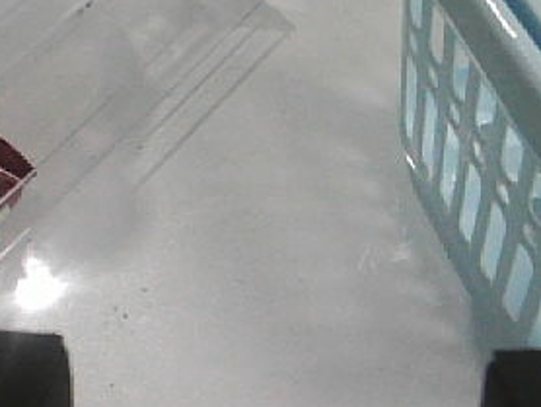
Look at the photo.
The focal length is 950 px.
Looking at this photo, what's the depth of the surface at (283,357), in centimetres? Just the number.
39.9
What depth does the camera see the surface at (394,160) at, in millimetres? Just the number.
455
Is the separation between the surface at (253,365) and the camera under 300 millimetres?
no
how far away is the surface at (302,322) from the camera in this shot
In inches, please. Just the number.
16.1
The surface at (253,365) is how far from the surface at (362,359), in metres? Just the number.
0.045
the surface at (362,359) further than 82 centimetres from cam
no
